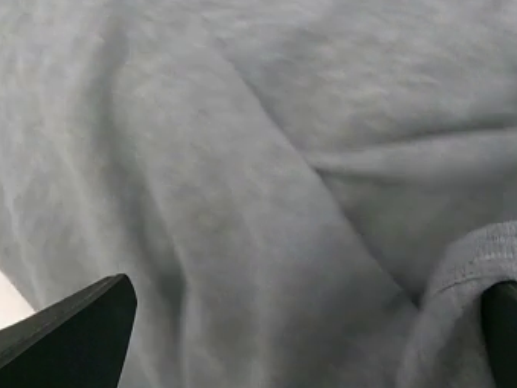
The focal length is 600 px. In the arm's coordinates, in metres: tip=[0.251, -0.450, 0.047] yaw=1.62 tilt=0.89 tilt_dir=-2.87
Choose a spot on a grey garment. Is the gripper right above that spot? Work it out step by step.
Grey garment: pixel (227, 74)
Spot straight below the gripper: (322, 280)
Gap right in the picture ≈ -0.029 m
Gap up in the picture ≈ 0.059 m
Picture right, in the arm's axes = (cos(yaw), sin(yaw)) = (cos(1.62), sin(1.62)) = (-0.049, 0.999)
Picture up, in the arm's axes = (-sin(yaw), cos(yaw)) = (-0.999, -0.049)
Move = gap right × picture right + gap up × picture up = -0.029 × (-0.049, 0.999) + 0.059 × (-0.999, -0.049) = (-0.058, -0.032) m
Target = tip + move = (0.251, -0.450) + (-0.058, -0.032) = (0.193, -0.482) m
Distance to move = √((-0.058)² + (-0.032)²) = 0.066 m
Lined up (within 0.02 m)? 0.066 ≥ 0.02, so no
